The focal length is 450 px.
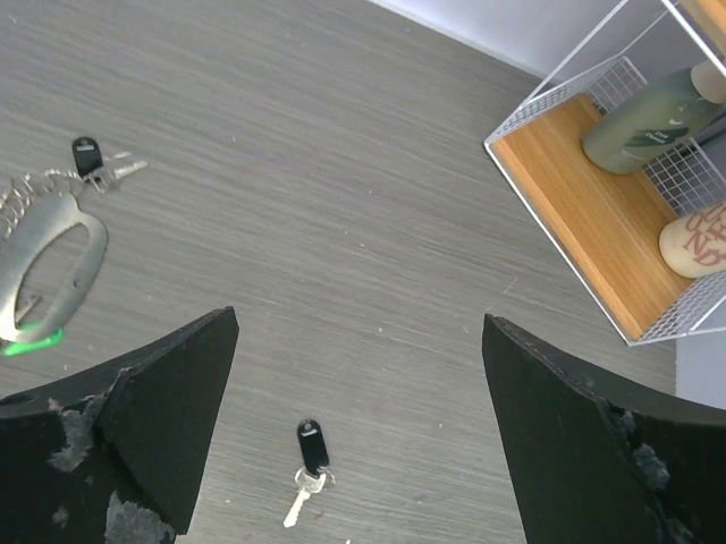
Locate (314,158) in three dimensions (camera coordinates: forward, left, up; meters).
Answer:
(0.487, 0.055, 0.124)

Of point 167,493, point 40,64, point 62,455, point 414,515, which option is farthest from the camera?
point 40,64

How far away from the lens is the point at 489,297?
0.495m

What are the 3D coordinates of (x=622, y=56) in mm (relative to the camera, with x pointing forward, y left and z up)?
(542, -317, 266)

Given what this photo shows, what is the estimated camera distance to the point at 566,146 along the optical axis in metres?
0.573

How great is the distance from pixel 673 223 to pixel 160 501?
64.2 cm

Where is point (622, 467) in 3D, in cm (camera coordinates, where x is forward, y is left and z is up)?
(7.0, -4.1, -3.1)

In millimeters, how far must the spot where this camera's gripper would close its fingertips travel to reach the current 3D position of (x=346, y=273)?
310

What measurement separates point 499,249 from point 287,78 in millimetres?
314

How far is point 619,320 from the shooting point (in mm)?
522

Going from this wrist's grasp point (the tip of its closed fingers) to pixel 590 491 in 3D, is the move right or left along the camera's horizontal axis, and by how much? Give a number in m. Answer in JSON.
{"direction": "right", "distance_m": 0.044}

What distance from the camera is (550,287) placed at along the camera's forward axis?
520 millimetres

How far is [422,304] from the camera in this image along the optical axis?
472 millimetres

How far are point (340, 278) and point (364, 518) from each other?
0.224m

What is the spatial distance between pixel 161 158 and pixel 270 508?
345 millimetres

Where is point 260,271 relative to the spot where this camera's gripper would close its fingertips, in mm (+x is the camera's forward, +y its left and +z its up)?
(286, 100, 18)

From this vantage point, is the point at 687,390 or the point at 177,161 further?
the point at 687,390

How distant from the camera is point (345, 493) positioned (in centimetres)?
39.8

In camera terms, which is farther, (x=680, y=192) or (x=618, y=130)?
(x=680, y=192)

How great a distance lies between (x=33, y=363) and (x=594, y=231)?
0.600 meters

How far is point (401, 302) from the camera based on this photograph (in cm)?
46.6

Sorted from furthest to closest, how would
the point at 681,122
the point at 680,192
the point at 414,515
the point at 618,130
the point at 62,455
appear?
the point at 680,192
the point at 618,130
the point at 681,122
the point at 414,515
the point at 62,455

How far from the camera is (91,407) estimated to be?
0.240 feet

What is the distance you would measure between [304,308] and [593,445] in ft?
1.219

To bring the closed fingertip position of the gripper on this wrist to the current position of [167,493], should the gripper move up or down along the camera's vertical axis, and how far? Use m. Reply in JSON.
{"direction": "down", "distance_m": 0.033}

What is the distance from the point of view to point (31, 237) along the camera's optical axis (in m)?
0.389
